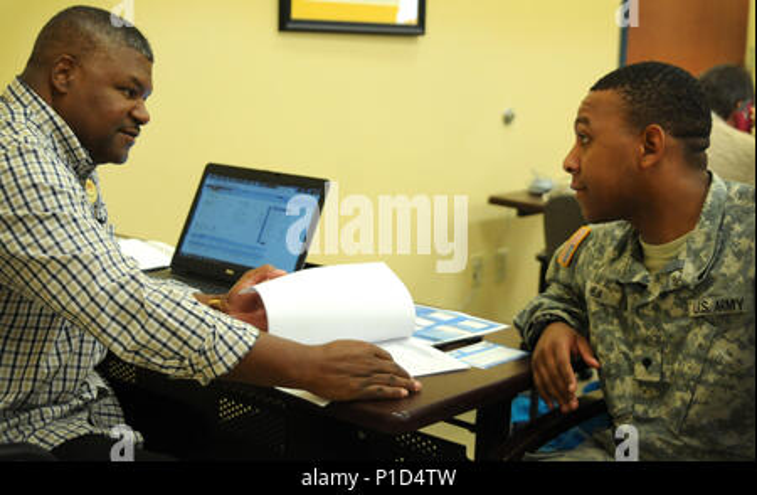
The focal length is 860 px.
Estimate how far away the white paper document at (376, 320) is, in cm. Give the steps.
Edge pixels: (263, 305), (466, 364)
Actual span: about 34.4 cm
Span in the image = sqrt((466 - 263)^2 + (364 - 305)^2) = 211 px
Distance = focal length * actual span / span in the image = 860 * 34.4 / 211 = 140.2 cm
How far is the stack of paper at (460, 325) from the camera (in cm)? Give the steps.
Edge pixels: (415, 309), (507, 326)
Actual span: about 17.8 cm
Span in the image = sqrt((507 - 415)^2 + (326 - 309)^2) = 94 px
Distance = focal length * actual span / span in the image = 860 * 17.8 / 94 = 162.9 cm
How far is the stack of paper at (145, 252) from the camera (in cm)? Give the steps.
Edge pixels: (117, 241), (173, 250)
Actual span: about 14.0 cm
Span in the image = sqrt((173 - 117)^2 + (250 - 241)^2) = 57 px
Distance = focal length * actual span / span in the image = 860 * 14.0 / 57 = 211.2 cm
